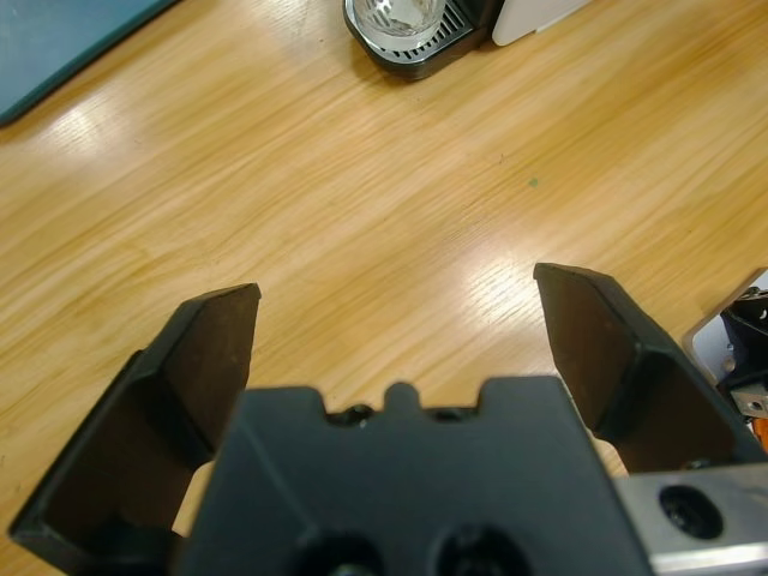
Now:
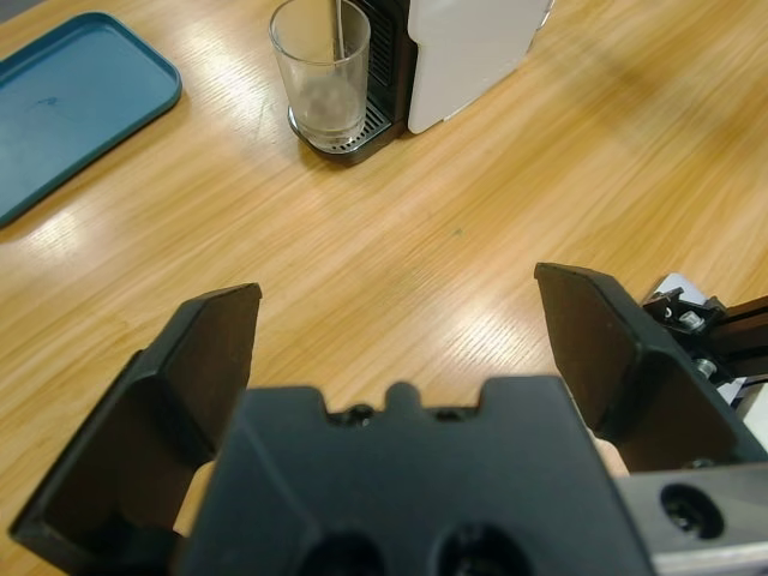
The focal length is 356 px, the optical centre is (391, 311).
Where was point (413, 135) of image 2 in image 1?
[496, 47]
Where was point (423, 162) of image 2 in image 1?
[503, 86]
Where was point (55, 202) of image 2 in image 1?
[65, 98]
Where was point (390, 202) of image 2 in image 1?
[456, 135]
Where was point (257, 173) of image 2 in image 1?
[299, 80]
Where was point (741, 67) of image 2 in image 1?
out of view
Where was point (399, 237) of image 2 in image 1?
[461, 181]
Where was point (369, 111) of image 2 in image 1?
[447, 9]
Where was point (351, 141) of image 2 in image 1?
[419, 46]
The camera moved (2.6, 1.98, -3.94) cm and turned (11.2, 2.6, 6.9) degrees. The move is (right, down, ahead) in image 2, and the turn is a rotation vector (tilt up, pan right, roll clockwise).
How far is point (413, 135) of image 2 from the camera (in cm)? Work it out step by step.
Match in image 1: (496, 47)
Lens distortion: small
Without the rotation = (496, 47) rotated by (-11.2, -2.6, -6.9) degrees = (443, 136)
Disparity in x = 443 − 413 = 30 px
Pixels from centre = 443 − 391 = 52 px
Depth = (focal length × move right − pixels from centre × move ahead) / disparity = (356 × 2.6 − 52 × (-3.94)) / 30 = (925.6 − (-204.88)) / 30 = 1130.48 / 30 = 37.7 cm
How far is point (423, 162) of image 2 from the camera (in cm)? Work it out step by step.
Match in image 1: (503, 86)
Lens distortion: small
Without the rotation = (503, 86) rotated by (-11.2, -2.6, -6.9) degrees = (455, 166)
Disparity in x = 455 − 423 = 32 px
Pixels from centre = 455 − 391 = 64 px
Depth = (focal length × move right − pixels from centre × move ahead) / disparity = (356 × 2.6 − 64 × (-3.94)) / 32 = (925.6 − (-252.16)) / 32 = 1177.76 / 32 = 36.8 cm
